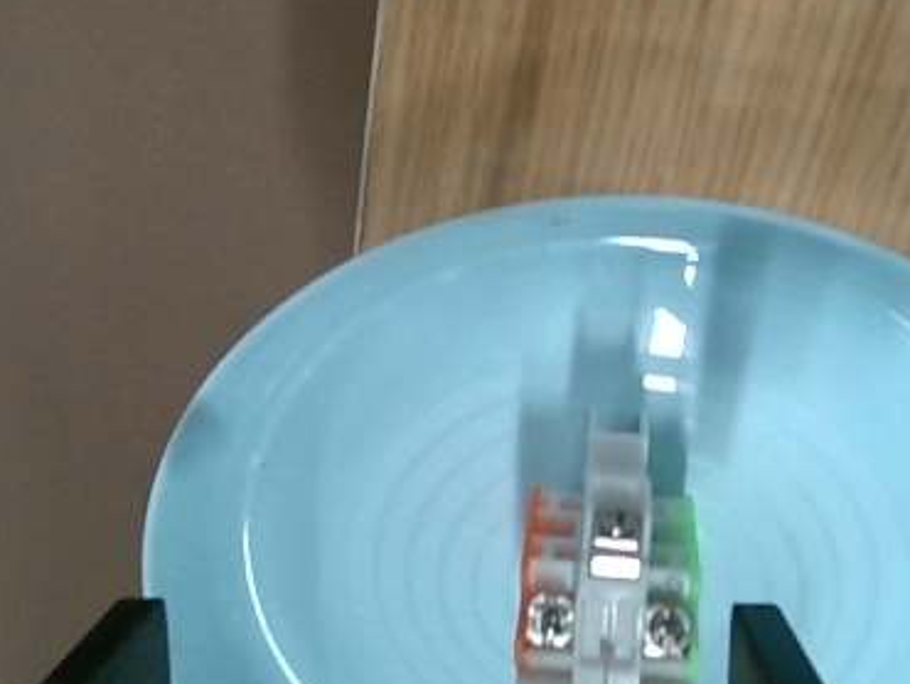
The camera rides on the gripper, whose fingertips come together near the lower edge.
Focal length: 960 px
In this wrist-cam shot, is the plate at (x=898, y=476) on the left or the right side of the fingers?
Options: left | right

right

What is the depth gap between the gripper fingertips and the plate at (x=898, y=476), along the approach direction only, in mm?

14 millimeters

